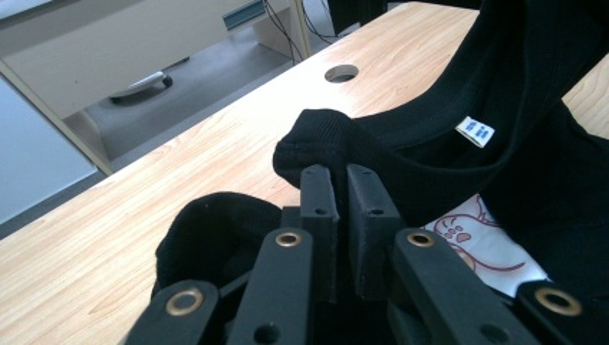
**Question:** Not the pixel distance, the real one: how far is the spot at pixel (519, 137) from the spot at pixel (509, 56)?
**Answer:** approx. 1.7 in

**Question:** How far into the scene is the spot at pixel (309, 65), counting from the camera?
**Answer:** approx. 19.3 in

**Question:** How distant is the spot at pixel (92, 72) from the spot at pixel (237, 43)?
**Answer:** approx. 43.8 in

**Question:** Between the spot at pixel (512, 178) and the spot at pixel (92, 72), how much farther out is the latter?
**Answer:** approx. 37.6 in

